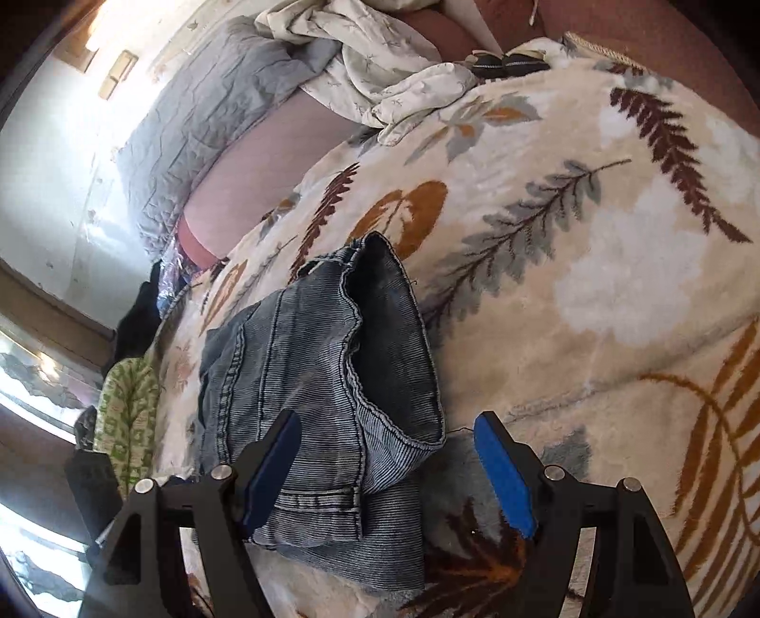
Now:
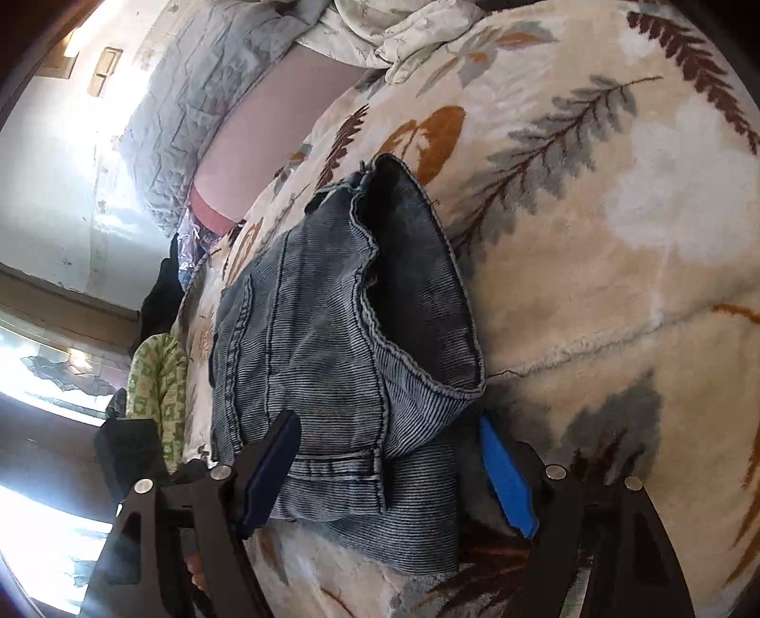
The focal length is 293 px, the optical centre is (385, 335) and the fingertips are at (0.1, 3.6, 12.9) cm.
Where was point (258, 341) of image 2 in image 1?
[251, 389]
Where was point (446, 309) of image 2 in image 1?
[416, 376]
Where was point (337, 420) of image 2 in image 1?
[321, 462]
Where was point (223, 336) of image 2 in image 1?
[215, 379]
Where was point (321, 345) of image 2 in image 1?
[309, 399]
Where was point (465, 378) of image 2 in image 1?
[429, 433]
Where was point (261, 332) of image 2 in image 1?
[254, 381]
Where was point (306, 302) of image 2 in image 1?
[296, 359]
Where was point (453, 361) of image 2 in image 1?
[420, 419]
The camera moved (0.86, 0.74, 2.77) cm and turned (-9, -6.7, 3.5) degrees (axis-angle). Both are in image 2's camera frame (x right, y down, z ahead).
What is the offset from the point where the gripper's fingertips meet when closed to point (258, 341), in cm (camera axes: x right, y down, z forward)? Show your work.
Same point in image 1: (251, 389)
Lens distortion: too large to triangulate
Depth by eye ~ 15.8 cm
Right of the camera ~ -7.4 cm
Down from the camera ~ 0.3 cm
Offset = (right, down, depth) - fingertips = (-7.4, 0.3, 15.8) - (0.1, 3.6, 12.9) = (-7.5, -3.3, 2.9) cm
Between the fingers? no
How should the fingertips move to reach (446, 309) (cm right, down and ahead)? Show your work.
Same point in image 1: (416, 376)
Lens distortion: too large to triangulate
Depth by eye ~ 12.3 cm
Right of the camera = (x - centre x) * depth / focal length = (446 - 385) * 12.3 / 293 = 2.6 cm
Down from the camera = (y - centre y) * depth / focal length = (309 - 335) * 12.3 / 293 = -1.1 cm
Offset = (right, down, depth) - fingertips = (2.6, -1.1, 12.3) - (0.1, 3.6, 12.9) = (2.5, -4.7, -0.6) cm
Between the fingers? no
